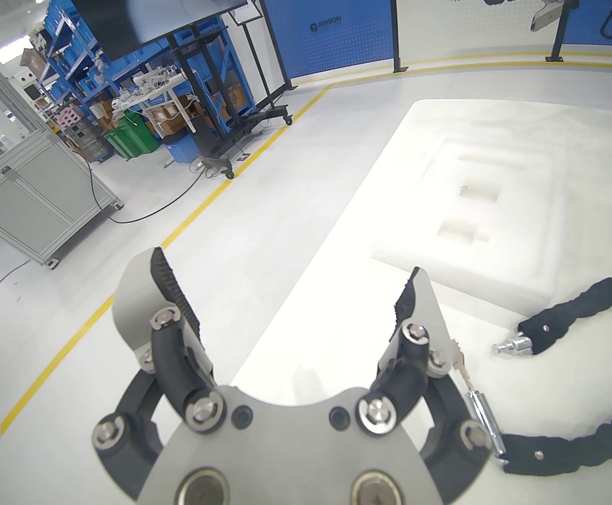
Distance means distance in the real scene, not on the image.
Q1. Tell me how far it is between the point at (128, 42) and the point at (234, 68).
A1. 1.51m

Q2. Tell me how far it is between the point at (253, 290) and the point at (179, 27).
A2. 2.02m

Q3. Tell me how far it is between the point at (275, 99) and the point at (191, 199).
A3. 2.14m

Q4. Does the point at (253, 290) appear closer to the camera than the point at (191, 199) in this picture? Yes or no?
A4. Yes

